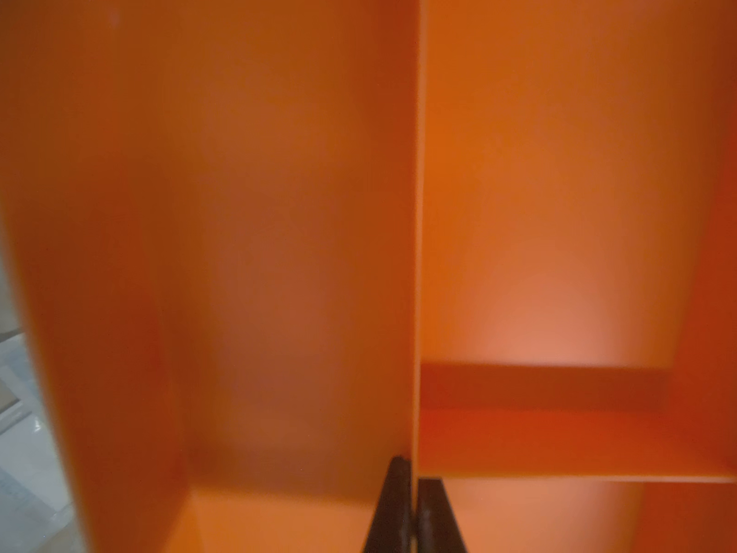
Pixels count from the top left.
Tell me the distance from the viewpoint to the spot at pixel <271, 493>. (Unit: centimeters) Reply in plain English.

Looks like 11.3 centimeters.

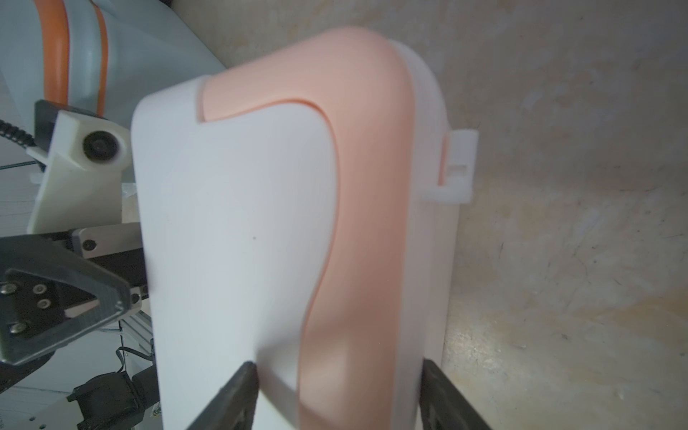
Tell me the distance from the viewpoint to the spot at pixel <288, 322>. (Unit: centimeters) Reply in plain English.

Looks like 8.2 centimeters.

